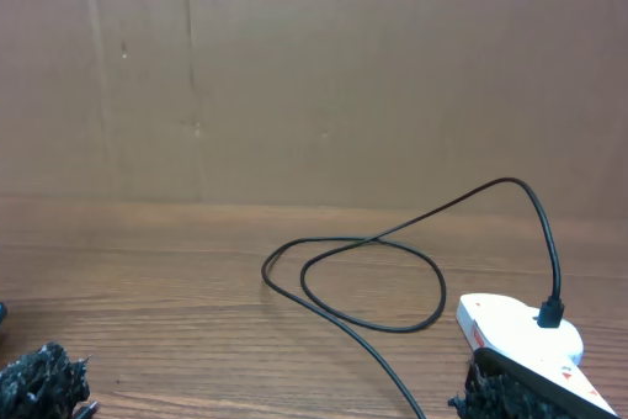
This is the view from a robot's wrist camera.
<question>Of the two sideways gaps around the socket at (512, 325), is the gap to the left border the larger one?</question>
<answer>Yes.</answer>
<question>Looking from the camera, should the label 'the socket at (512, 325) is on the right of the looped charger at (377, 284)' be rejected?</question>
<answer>No.</answer>
